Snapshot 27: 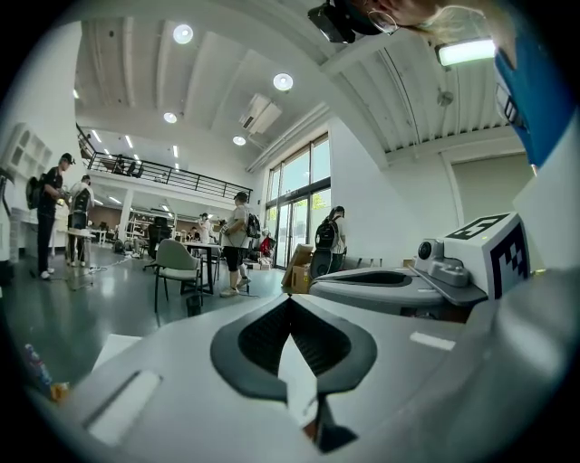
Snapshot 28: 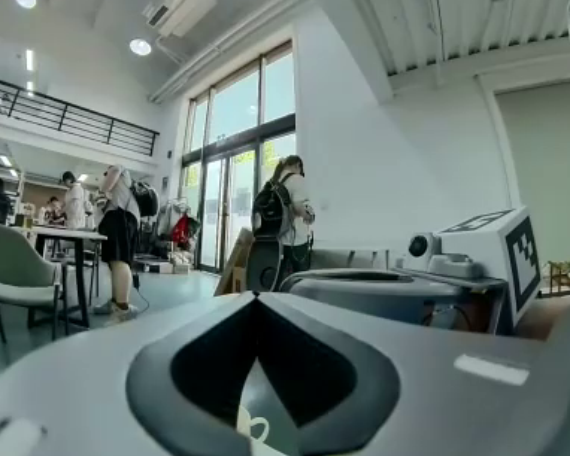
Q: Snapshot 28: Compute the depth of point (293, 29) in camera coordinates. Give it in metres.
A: 2.98
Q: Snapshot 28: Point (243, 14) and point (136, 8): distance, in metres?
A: 2.58
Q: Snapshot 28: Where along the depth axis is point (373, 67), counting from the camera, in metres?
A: 1.74
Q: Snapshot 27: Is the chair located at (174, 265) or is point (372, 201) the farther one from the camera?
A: point (372, 201)
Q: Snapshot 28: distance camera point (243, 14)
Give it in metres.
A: 3.41
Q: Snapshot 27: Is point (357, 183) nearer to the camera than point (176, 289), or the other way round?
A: point (176, 289)
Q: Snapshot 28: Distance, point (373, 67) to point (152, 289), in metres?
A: 3.67
